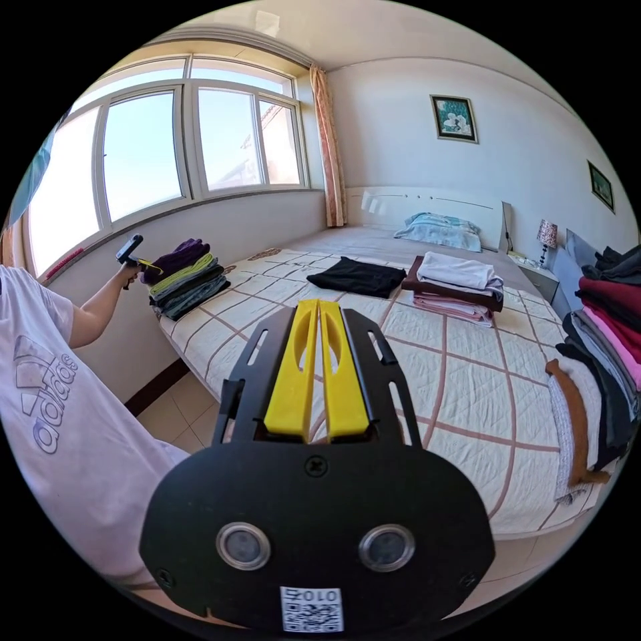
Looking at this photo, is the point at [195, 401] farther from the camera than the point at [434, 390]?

Yes

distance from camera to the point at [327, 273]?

Around 79.4 cm.

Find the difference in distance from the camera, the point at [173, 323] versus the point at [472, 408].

About 41.7 cm further away.

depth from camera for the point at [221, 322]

The point at [221, 322] sits about 60.9 cm away.

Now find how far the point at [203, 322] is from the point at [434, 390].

74.7 cm

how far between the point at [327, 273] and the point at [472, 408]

About 70.4 cm, straight-line.

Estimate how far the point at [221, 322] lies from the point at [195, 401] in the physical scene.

It's about 82.3 cm.

